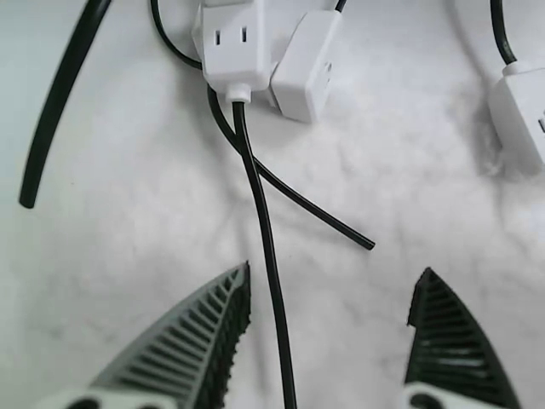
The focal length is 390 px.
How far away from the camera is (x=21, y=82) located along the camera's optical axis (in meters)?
0.202

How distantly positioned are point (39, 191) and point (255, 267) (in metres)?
0.110

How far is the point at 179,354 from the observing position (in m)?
0.086

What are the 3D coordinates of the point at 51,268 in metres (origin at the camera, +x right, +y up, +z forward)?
(-0.097, -0.031, 0.176)

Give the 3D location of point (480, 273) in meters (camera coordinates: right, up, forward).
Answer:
(0.091, -0.031, 0.164)

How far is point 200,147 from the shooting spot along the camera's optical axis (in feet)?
0.611

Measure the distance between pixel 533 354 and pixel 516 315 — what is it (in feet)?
0.054

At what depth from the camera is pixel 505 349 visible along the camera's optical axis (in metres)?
0.156

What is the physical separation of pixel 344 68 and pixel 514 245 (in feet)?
0.367

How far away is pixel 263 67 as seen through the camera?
160mm

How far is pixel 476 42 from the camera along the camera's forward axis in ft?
0.611

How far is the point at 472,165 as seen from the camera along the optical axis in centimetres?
17.6

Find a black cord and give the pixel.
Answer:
(267, 247)

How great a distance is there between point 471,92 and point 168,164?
14.7cm

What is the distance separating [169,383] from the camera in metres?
0.079
